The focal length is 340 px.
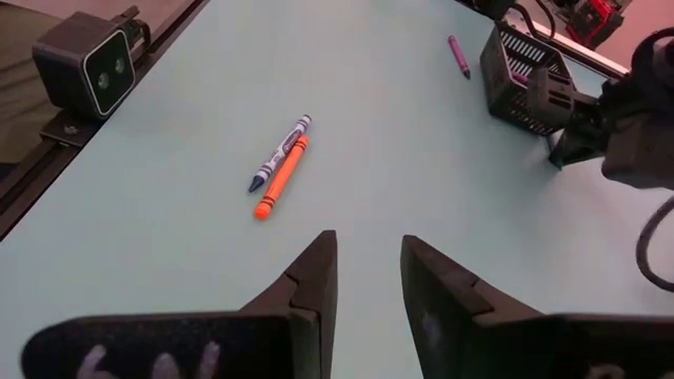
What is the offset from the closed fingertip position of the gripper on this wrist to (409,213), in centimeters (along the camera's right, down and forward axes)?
(4.4, -0.1, 16.8)

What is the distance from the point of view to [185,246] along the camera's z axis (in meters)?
0.20

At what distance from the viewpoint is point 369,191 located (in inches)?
10.83

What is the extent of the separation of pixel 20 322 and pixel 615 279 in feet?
1.46

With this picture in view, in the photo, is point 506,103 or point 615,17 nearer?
point 506,103

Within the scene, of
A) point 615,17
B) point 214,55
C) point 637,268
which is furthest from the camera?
point 615,17

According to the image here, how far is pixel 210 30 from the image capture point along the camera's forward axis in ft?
1.04

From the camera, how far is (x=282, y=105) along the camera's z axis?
29.4cm

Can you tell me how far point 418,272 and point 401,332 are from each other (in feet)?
0.50

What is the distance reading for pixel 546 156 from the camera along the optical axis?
407mm

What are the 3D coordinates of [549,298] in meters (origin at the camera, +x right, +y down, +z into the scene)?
(0.172, 0.088, 0.280)

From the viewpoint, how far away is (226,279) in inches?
7.75

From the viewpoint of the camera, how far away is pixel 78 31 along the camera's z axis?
195 mm

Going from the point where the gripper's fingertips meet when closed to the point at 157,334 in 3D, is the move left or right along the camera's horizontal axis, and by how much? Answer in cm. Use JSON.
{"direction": "left", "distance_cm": 3.0}

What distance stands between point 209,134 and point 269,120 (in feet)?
0.17

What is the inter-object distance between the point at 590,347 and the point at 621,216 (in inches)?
18.29

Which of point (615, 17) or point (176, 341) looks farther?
point (615, 17)

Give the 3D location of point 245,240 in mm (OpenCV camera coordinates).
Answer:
(-61, 31, 215)

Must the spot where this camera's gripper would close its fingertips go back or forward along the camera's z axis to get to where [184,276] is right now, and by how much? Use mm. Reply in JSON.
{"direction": "forward", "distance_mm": 81}

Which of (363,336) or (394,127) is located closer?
(363,336)

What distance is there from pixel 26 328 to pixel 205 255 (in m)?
0.08

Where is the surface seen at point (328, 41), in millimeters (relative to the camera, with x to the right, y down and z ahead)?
(-16, -167, 376)

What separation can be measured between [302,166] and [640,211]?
0.43 meters

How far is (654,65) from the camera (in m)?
0.27

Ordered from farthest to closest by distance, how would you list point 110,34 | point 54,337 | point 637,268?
point 637,268 > point 110,34 > point 54,337

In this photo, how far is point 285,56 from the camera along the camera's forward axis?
0.34m

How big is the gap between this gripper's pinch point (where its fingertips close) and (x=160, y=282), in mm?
135
